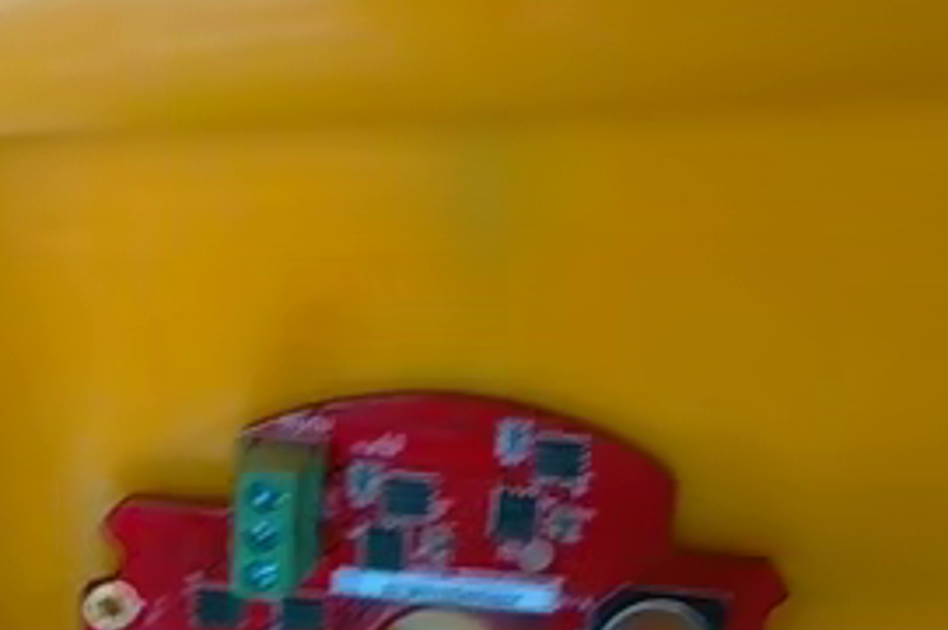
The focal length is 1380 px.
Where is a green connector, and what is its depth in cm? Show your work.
Pixel: (274, 523)
Edge pixels: (269, 601), (282, 441)
Span in the image = sqrt((282 - 269)^2 + (601 - 441)^2) = 161 px
Physical span ≈ 1.9 cm
Depth = focal length * physical span / span in the image = 1380 * 1.9 / 161 = 16.3 cm
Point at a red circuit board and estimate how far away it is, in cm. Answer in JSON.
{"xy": [543, 530], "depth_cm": 17.3}
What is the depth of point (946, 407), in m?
0.169
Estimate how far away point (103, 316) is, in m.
0.163
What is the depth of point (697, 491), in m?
0.175
